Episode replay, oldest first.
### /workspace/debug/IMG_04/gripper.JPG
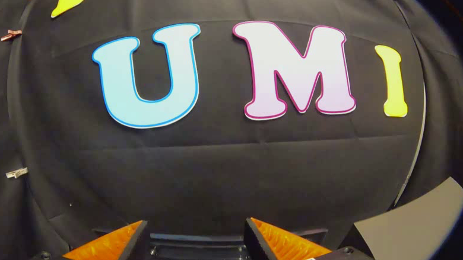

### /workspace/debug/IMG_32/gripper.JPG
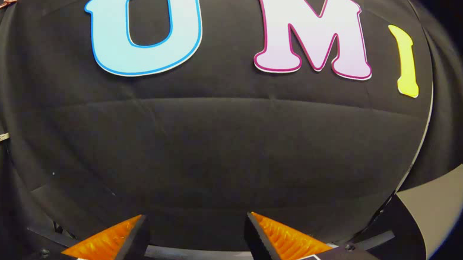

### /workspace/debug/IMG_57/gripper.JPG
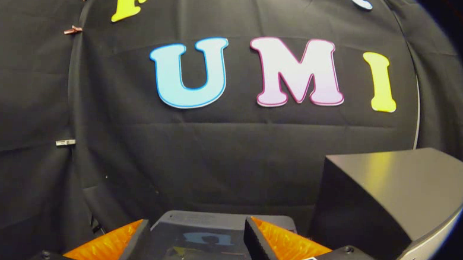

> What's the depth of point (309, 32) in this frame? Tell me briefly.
It's 11.9 inches away.
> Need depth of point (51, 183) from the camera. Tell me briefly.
Estimated at 10.6 inches.
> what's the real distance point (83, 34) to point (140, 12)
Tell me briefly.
I'd say 7.2 inches.
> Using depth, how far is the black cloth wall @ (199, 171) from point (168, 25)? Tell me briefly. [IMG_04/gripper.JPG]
It's about 19.0 inches.
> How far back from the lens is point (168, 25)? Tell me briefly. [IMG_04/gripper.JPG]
That's 17.7 inches.
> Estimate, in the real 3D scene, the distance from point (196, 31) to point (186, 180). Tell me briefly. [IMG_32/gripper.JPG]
Around 8.5 inches.
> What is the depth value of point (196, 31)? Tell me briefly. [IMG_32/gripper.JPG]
That's 7.4 inches.
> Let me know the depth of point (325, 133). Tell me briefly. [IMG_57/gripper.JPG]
Close to 12.3 inches.
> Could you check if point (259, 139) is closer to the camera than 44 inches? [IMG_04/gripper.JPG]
Yes
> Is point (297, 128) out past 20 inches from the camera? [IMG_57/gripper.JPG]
No
